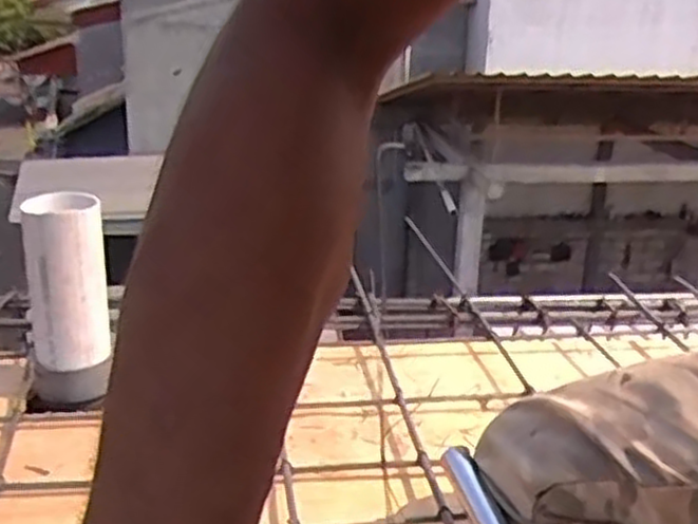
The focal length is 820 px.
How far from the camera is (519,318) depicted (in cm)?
112.4

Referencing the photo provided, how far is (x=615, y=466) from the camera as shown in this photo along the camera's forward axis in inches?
21.52

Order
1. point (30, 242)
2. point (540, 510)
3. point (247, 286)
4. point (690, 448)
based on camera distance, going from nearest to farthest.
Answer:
point (247, 286) → point (690, 448) → point (540, 510) → point (30, 242)

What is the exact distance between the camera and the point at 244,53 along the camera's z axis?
30.1 cm

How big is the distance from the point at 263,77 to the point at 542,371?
835 mm

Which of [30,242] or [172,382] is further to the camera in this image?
[30,242]

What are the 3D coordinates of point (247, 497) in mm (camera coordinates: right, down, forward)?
(-31, 72, 250)

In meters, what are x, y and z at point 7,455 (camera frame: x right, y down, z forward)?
(-0.312, 0.177, 0.754)

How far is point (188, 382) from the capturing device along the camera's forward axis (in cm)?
26.0

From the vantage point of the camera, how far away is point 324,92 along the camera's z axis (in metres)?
0.293

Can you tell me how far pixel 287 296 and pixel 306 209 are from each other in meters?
0.031

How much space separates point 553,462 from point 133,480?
0.407 meters

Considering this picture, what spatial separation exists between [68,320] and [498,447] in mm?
461

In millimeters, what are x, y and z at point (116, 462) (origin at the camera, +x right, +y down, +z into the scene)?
(-72, 62, 255)

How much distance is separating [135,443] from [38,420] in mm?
646

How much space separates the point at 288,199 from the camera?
28.4 centimetres

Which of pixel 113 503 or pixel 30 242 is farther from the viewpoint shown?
pixel 30 242

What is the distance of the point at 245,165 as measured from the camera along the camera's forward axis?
28.4cm

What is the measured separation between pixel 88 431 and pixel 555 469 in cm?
47.7

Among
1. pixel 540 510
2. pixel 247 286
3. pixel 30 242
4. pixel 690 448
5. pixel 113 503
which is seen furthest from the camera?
pixel 30 242

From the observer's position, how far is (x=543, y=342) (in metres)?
1.081

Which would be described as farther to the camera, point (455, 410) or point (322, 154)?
point (455, 410)

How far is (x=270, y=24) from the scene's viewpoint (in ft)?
0.984
